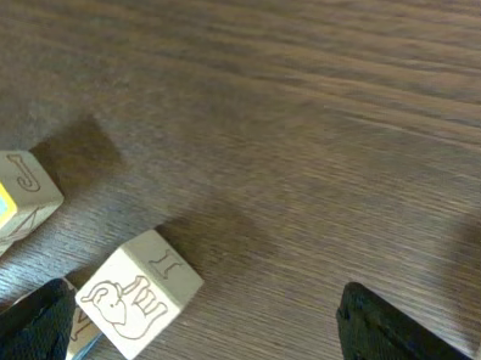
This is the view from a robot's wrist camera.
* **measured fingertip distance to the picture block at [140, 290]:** 5 centimeters
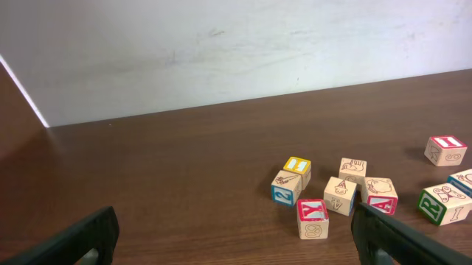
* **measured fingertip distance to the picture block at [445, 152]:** 35 centimeters
